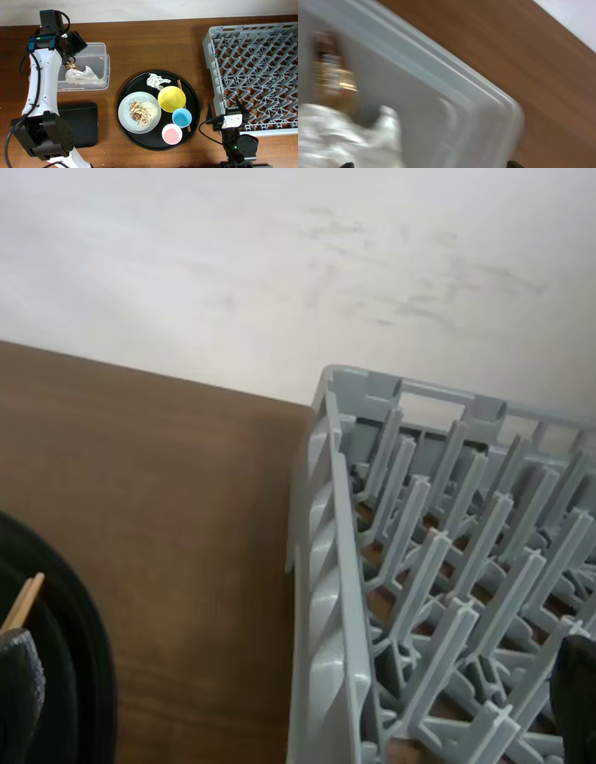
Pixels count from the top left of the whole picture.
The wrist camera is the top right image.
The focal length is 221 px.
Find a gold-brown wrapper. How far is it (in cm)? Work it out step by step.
Position in the image: (334, 75)
Endpoints: (314, 74), (352, 73)
Size in pixels = sqrt((352 - 314)^2 + (74 - 73)^2) = 38 px
Actual size ≈ 4.2 cm
Depth = focal length * actual size / size in pixels = 221 * 4.2 / 38 = 24.4 cm
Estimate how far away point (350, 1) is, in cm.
27.0
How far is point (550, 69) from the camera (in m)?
0.360
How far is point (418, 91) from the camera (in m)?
0.293
